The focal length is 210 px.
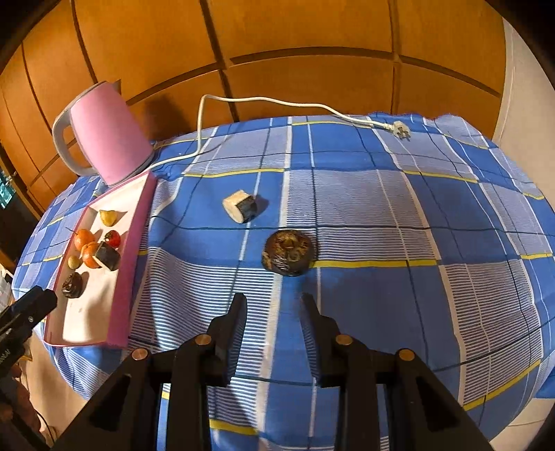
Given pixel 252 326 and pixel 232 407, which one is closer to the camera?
pixel 232 407

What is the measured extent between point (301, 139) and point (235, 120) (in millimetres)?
221

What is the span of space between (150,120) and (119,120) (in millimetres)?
174

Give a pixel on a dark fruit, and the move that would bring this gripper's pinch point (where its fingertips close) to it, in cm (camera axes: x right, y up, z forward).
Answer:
(289, 252), offset (1.3, 2.8, 5.7)

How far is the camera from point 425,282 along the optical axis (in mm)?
165

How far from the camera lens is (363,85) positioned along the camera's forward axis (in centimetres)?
34.6

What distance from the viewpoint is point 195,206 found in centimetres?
27.7

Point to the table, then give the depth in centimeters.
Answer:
[382,208], 22.9 centimeters

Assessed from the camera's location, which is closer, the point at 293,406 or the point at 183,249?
the point at 293,406

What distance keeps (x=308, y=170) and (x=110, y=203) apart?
38.1 centimetres

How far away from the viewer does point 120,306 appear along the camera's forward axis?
0.568ft

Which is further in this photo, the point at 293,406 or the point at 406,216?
the point at 406,216

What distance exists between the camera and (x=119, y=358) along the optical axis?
0.156m

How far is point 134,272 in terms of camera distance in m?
0.219

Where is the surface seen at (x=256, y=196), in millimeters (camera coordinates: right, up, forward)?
(-22, 60, 272)

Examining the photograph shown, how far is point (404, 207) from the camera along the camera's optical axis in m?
0.224

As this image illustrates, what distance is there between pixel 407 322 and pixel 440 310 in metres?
0.039

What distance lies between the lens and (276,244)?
19.1 cm

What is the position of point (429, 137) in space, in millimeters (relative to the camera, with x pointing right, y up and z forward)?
(327, 220, 315)
